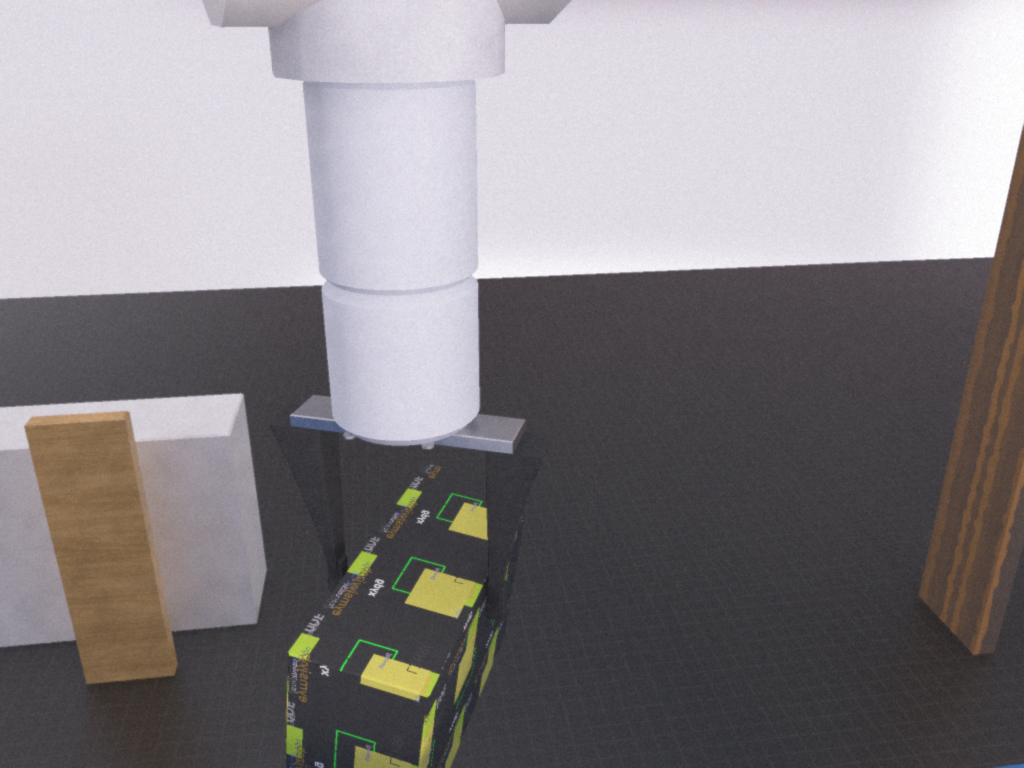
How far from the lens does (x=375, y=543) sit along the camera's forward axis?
409 mm

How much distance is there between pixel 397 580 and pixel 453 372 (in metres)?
0.10

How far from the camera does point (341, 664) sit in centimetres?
33.8

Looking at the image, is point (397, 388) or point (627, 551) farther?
point (627, 551)

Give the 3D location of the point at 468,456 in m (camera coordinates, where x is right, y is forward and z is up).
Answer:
(-0.126, 2.551, -0.209)

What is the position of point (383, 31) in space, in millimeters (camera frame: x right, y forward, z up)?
(-41, 279, 111)

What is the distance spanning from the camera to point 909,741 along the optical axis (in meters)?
1.56

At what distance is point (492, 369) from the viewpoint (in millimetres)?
3157

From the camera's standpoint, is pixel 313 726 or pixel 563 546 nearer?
pixel 313 726

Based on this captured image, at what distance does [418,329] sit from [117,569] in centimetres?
149.0

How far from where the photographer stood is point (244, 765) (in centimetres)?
151.7

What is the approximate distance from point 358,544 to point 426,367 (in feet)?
6.14

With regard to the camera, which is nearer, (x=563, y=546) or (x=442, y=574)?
(x=442, y=574)

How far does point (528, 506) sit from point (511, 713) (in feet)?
2.40

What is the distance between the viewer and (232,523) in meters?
1.76

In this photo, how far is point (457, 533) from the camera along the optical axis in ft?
1.39

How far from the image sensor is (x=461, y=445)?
14.31 inches

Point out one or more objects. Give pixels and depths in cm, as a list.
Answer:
- box (401, 637): 35.5 cm
